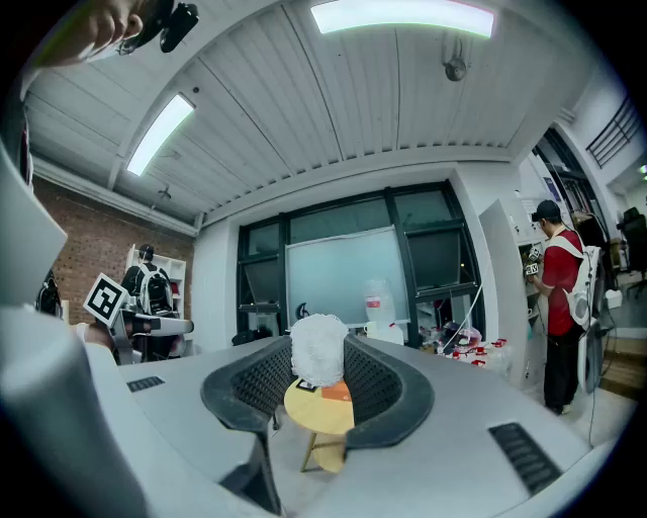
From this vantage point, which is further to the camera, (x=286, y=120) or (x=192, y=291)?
(x=192, y=291)

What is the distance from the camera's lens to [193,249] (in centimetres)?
264.3

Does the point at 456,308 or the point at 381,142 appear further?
the point at 456,308

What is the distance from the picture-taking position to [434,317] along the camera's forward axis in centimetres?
187.1

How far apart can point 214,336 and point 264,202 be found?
2.320m

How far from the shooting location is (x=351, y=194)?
6.947 feet

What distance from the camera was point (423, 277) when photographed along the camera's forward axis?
5.887ft

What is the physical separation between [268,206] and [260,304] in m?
1.548

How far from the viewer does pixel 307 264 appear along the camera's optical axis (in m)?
2.198

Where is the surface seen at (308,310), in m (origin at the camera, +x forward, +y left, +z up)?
(2.071, 0.156, -0.679)

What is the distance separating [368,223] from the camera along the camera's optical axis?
2113 mm

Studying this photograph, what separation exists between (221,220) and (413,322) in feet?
11.234

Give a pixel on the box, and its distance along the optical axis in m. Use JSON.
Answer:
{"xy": [338, 391], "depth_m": 0.563}

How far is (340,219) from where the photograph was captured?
2.254 meters

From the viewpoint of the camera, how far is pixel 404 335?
166.9cm

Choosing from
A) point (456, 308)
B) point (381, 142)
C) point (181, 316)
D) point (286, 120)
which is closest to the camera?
point (286, 120)

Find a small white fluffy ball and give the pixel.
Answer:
(319, 350)

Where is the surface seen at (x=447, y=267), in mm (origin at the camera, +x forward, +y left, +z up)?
(1718, -1718, -84)

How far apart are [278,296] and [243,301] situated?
0.771 metres
